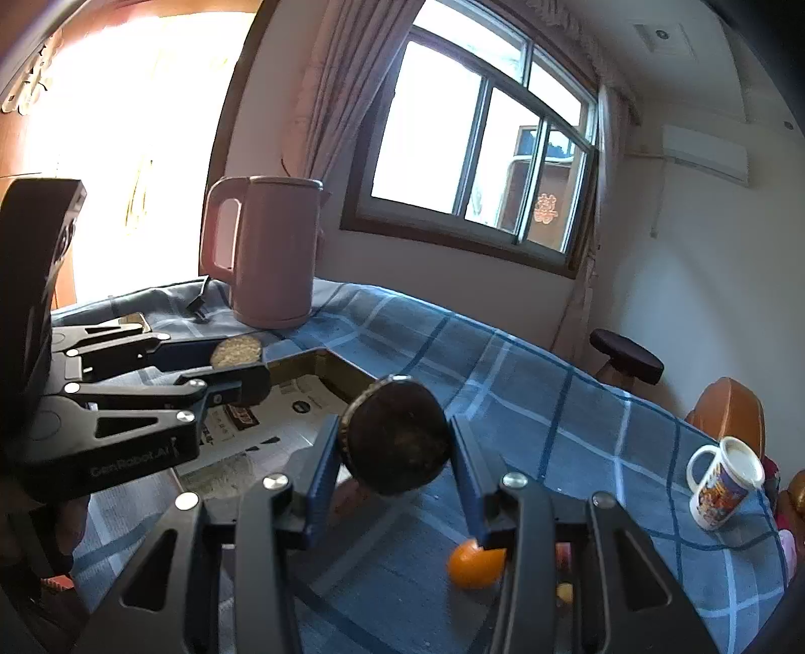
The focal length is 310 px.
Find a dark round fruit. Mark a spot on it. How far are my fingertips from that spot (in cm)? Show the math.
Where the fingertips would meet: pixel (395, 429), depth ≈ 12.9 cm
Dark round fruit: pixel (395, 436), depth ≈ 10.1 cm
Ahead = object depth − fingertip depth = 10.1 − 12.9 = -2.8 cm
Right of the fingertips ≈ 0.0 cm
Down from the fingertips ≈ -0.5 cm
Total distance = √(ahead² + right² + down²) = √((-2.8)² + 0.0² + (-0.5)²) = 2.8 cm
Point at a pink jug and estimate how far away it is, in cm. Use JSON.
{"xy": [272, 248], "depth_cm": 40.7}
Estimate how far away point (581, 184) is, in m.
1.76
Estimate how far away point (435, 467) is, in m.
0.10
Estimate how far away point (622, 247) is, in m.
1.92
